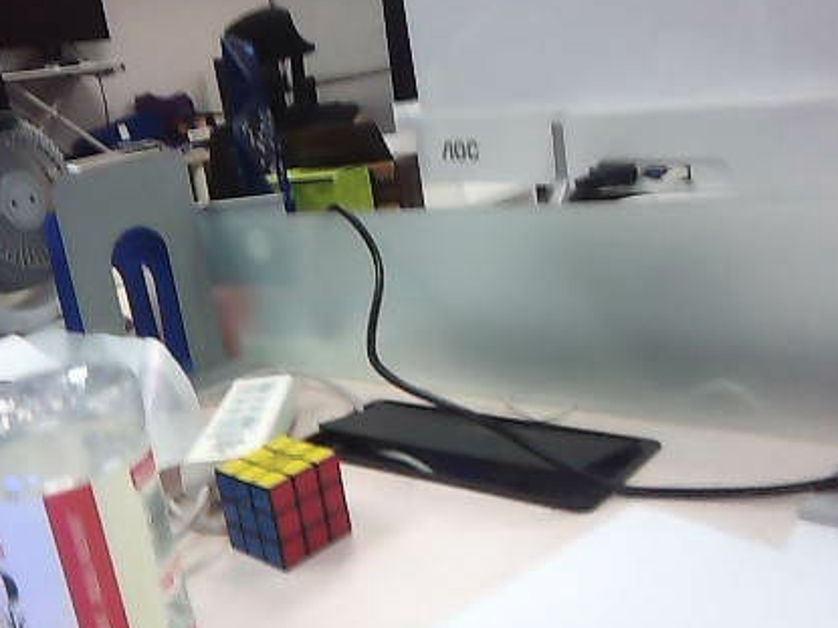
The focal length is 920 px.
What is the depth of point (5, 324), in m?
1.033
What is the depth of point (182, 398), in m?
0.748
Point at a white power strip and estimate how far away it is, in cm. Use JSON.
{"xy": [257, 410], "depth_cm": 73.0}
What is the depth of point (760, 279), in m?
0.600
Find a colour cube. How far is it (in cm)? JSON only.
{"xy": [283, 491], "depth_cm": 55.4}
